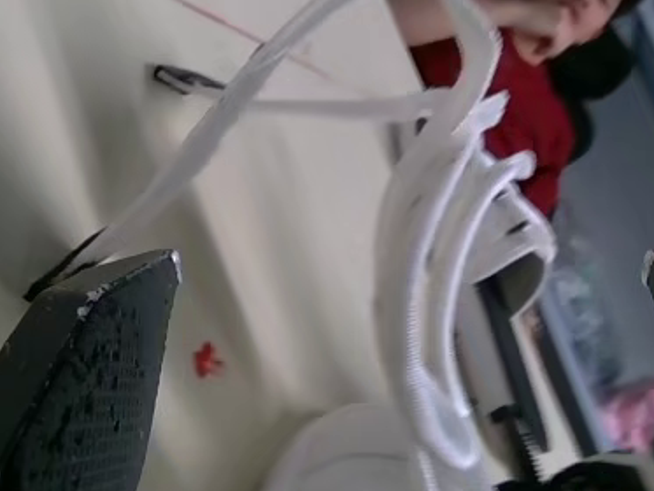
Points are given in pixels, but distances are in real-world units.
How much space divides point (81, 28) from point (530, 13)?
3.094 ft

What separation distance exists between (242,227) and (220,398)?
0.245 ft

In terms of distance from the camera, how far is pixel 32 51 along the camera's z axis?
0.191 meters

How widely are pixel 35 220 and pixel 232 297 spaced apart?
78 mm

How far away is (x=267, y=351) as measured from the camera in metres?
0.237

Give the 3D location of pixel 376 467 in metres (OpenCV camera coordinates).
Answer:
(0.013, 0.059, 0.186)

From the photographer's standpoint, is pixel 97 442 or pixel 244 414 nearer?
pixel 97 442

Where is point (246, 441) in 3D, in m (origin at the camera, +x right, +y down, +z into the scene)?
(-0.023, 0.057, 0.206)

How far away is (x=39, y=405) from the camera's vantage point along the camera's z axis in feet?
0.204

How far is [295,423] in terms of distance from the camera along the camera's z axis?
0.235 metres

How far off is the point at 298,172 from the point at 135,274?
245 millimetres

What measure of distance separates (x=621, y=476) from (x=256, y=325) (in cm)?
16.7

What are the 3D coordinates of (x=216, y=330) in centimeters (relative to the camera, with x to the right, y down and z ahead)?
(-3.4, 2.6, 21.5)

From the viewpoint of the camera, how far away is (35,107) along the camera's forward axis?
0.183 meters

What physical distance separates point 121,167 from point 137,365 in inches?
5.12

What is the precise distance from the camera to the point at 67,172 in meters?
0.184

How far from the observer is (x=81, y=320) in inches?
2.81

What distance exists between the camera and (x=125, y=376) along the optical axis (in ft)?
0.271

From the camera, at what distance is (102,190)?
194 mm

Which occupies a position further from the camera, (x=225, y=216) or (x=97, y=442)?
(x=225, y=216)
